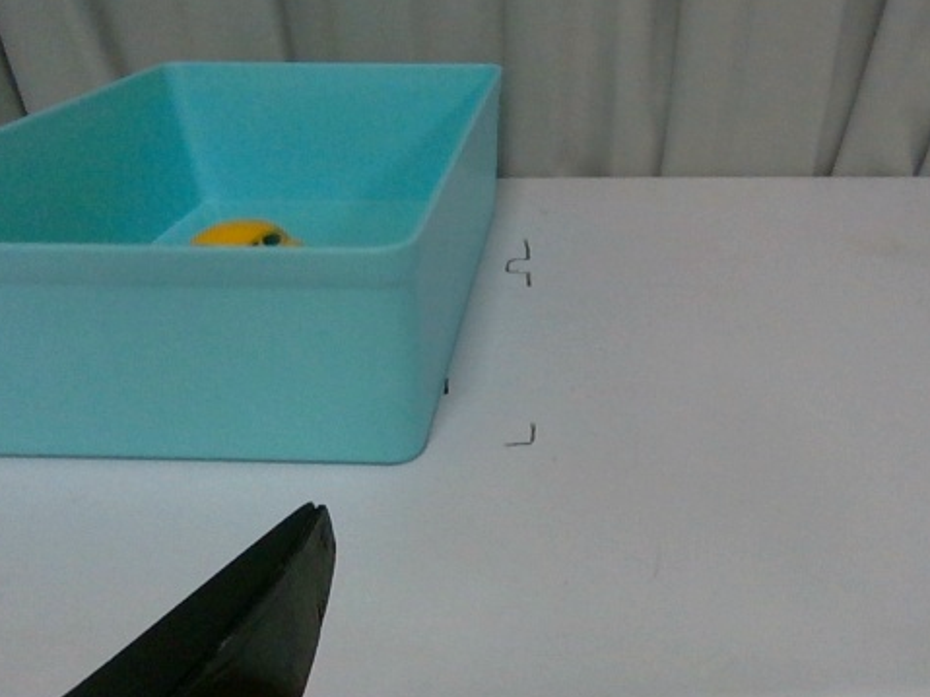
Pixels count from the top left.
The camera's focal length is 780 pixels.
The turquoise bin at pixel column 103, row 334 lies roughly 28.3 cm from the fingertips.
